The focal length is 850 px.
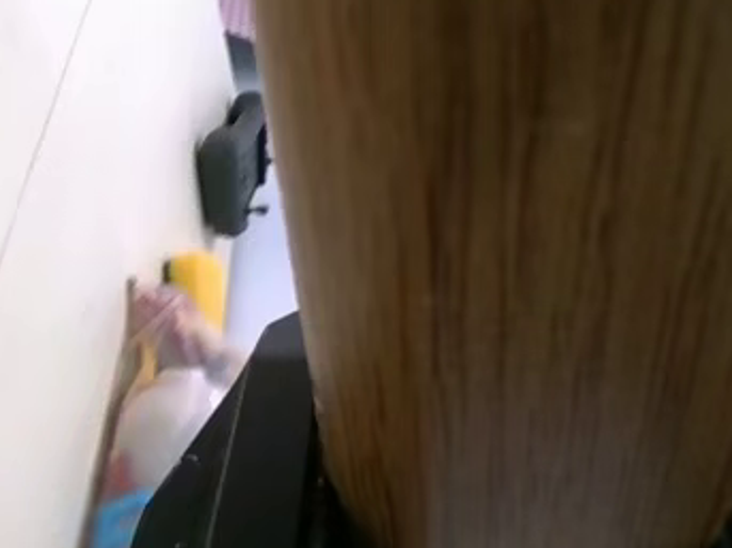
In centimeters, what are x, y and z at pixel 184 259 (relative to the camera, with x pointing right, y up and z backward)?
(-10.8, 0.9, -50.8)

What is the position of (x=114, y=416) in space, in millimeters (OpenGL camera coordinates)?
(-120, -68, -408)

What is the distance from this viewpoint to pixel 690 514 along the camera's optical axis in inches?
2.38

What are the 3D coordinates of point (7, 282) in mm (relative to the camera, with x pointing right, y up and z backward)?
(-129, -3, -307)

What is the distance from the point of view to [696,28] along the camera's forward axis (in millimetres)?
42

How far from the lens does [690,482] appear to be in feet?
0.192

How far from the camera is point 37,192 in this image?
336 millimetres

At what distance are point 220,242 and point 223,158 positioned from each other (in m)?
0.085

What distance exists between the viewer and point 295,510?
0.062 m

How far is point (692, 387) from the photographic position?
0.054m

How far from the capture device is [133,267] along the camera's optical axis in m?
0.449

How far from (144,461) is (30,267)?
10.0cm

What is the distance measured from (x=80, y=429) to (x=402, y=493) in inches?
13.19

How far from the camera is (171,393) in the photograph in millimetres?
383

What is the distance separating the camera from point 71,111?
0.376m
